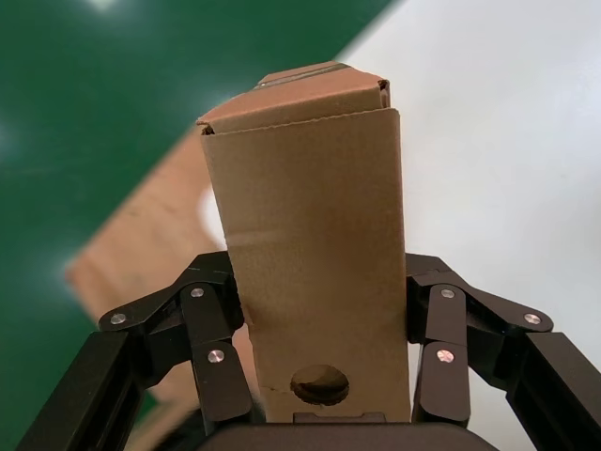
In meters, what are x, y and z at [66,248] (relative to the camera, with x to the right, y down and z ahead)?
(-0.366, 0.036, 0.620)

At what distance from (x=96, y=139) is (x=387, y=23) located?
0.44 m

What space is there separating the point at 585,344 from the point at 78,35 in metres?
0.83

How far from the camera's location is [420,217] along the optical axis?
0.56 m

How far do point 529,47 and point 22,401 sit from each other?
92.4cm

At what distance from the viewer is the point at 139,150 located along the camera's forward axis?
593mm

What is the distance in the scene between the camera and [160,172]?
0.59 meters

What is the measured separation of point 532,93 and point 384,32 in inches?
8.03

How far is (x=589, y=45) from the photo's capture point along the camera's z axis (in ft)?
1.70

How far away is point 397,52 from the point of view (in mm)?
543

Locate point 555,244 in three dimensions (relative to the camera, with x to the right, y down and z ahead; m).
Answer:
(0.335, 0.025, 0.548)

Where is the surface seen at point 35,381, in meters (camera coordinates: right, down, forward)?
(-0.438, 0.258, 0.649)

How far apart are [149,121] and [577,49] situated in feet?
1.87

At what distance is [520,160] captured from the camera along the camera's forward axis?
0.54 m

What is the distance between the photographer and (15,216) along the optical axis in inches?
24.55

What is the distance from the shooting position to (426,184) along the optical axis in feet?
1.82

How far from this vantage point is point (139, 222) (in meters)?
0.60

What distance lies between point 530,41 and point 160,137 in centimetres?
50.7
